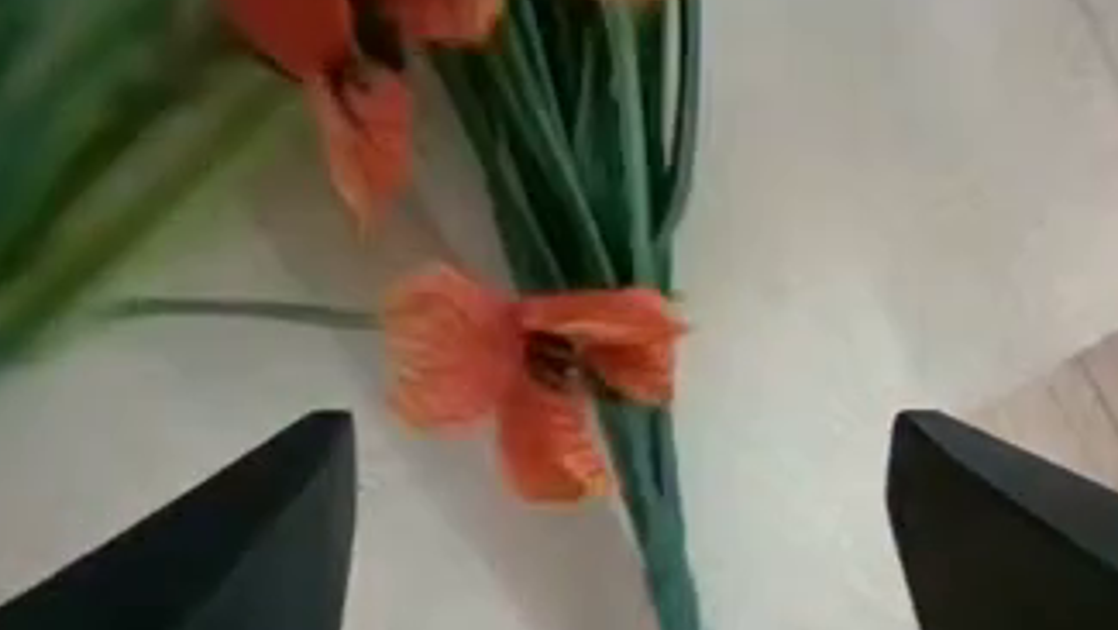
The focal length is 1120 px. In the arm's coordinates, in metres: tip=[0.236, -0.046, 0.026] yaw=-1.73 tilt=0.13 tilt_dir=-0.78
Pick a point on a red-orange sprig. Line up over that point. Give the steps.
Red-orange sprig: at (552, 187)
Where the gripper would land: (631, 410)
Gap right in the image ≈ -0.009 m
Gap up in the image ≈ 0.024 m
Image right, in the arm's axes = (cos(yaw), sin(yaw)) = (cos(-1.73), sin(-1.73)) = (-0.159, -0.987)
Image up, in the arm's axes = (-sin(yaw), cos(yaw)) = (0.987, -0.159)
Move = gap right × image right + gap up × image up = -0.009 × (-0.159, -0.987) + 0.024 × (0.987, -0.159) = (0.025, 0.005) m
Target = tip + move = (0.236, -0.046) + (0.025, 0.005) = (0.261, -0.041) m
Distance to move = √(0.025² + 0.005²) = 0.025 m
Lined up before moving (within 0.02 m)? 0.025 ≥ 0.02, so no
